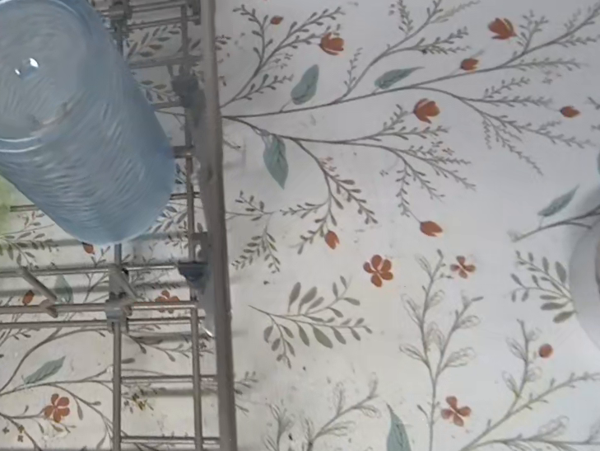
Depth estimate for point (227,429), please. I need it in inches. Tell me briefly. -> Relative to the camera, point (227,429) sits at a depth of 6.9 in.
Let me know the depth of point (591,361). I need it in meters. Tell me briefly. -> Point (591,361) is at a depth of 0.356 m.
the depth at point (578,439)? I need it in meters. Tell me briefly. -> The camera is separated from point (578,439) by 0.344 m.
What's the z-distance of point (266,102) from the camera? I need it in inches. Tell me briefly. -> Point (266,102) is at a depth of 15.2 in.
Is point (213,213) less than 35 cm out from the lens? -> yes
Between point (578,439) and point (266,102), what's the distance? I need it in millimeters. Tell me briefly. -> The real-world distance between point (578,439) and point (266,102) is approximately 244 mm.
